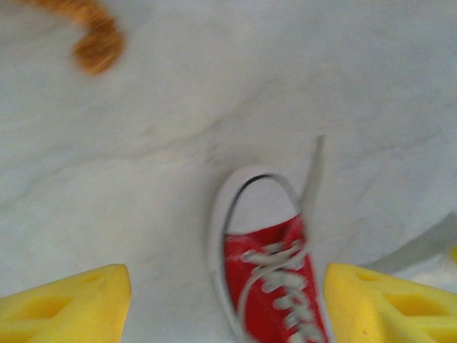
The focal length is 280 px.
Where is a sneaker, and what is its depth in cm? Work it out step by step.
Position in the image: (260, 268)
Edges: (210, 270), (306, 251)
Size in pixels = √((306 - 210)² + (270 - 251)²) = 98 px
Actual size ≈ 8.6 cm
Depth = focal length · actual size / size in pixels = 280 · 8.6 / 98 = 24.6 cm
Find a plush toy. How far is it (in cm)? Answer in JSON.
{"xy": [97, 51], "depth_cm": 22.3}
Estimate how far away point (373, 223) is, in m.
0.330
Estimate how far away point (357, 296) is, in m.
0.071
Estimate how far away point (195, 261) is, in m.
0.250
